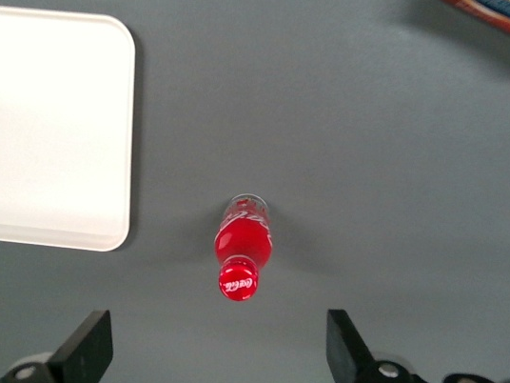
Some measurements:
Input: From the tips of the fingers, how far is it to the tray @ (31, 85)? Report lengths in cm. A rough figure will do. Don't use digits.
Output: Thirty-nine centimetres
Input: Estimate the straight-line distance from the gripper tips to the bottle. Report lengths in cm. A rough figure will do. Don't use digits.
Output: Fifteen centimetres
